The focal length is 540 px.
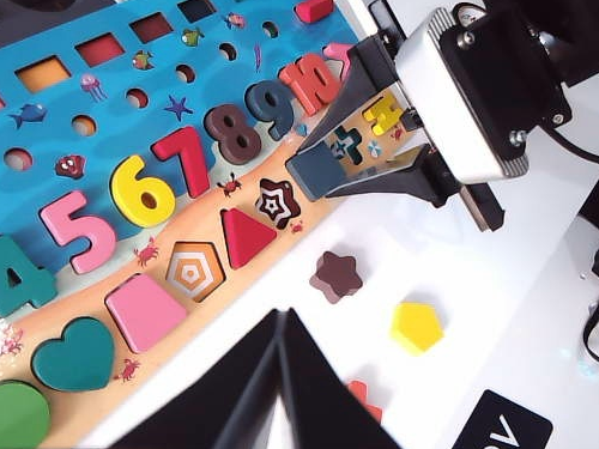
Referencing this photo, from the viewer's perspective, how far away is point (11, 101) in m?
0.31

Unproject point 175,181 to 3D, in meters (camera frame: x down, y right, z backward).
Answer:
(-0.027, -0.078, -0.345)

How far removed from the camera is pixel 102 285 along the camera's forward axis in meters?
0.30

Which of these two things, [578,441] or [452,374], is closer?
[452,374]

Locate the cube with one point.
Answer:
(315, 170)

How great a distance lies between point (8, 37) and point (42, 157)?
0.09 meters

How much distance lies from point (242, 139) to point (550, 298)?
1.125 feet

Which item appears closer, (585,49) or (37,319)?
(585,49)

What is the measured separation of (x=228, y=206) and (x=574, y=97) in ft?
1.56

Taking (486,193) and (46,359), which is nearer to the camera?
(46,359)

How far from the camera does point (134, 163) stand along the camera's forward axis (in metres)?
0.33

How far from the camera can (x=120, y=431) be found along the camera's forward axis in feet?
0.96

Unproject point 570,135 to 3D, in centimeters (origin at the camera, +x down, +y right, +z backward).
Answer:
(-9.6, 29.5, -59.1)

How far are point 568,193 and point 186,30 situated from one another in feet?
1.28

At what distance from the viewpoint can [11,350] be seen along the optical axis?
270 mm

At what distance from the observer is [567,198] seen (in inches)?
20.96

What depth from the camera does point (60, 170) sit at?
0.31 metres

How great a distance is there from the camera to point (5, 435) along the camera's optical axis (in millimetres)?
256
